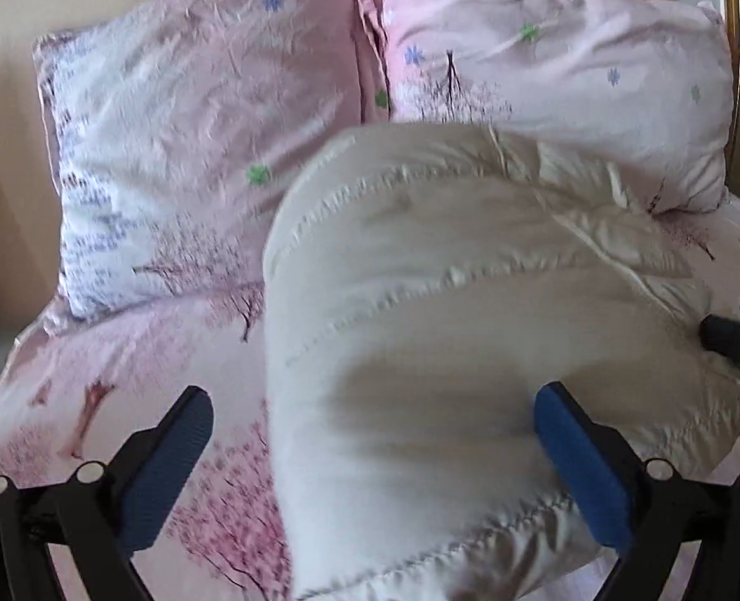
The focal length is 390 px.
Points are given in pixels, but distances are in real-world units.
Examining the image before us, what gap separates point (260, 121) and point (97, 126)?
21.6 cm

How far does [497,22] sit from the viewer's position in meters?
0.326

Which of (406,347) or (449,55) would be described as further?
(449,55)

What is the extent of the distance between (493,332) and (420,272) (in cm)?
4.1

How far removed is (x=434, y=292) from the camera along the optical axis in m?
0.156

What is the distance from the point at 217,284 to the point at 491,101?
0.365 meters

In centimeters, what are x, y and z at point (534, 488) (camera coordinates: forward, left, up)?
(9.8, -4.7, -5.5)

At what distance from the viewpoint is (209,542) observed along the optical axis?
0.683 ft

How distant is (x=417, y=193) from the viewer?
192 millimetres

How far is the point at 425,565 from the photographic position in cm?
9.1

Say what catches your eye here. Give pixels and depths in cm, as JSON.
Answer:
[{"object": "cream quilted puffy jacket", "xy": [439, 280], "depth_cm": 15.9}, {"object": "pink bed sheet", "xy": [121, 375], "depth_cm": 34.3}]

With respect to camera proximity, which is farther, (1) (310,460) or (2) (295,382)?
(2) (295,382)

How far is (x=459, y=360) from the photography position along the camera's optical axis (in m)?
0.135

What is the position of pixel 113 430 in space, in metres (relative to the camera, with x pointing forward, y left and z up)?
(0.287, 0.232, -0.120)

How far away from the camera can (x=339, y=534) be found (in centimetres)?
10.7

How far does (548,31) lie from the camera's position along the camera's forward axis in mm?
326

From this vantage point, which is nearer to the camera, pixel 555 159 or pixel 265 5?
pixel 555 159

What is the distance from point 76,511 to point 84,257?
18.11 inches
